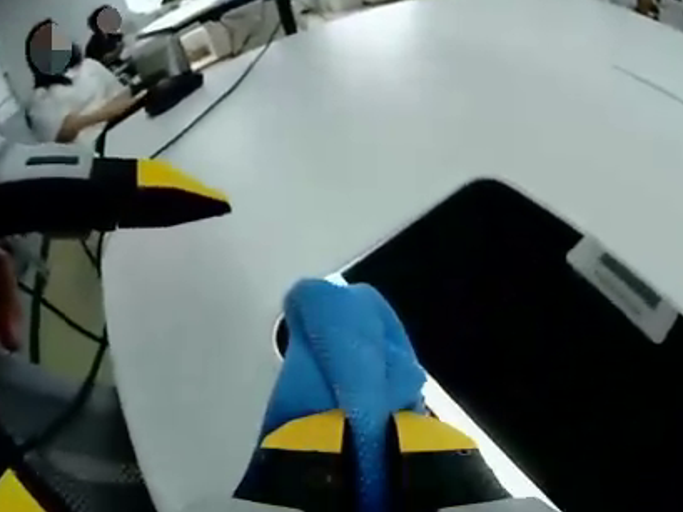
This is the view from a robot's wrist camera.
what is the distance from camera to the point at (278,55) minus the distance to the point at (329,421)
The gap is 36.4 centimetres.
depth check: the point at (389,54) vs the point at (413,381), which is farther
I'd go with the point at (389,54).
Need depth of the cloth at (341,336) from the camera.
Roughly 11.8 centimetres from the viewpoint.
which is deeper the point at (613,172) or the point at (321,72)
That's the point at (321,72).
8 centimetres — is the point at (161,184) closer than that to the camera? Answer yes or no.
No
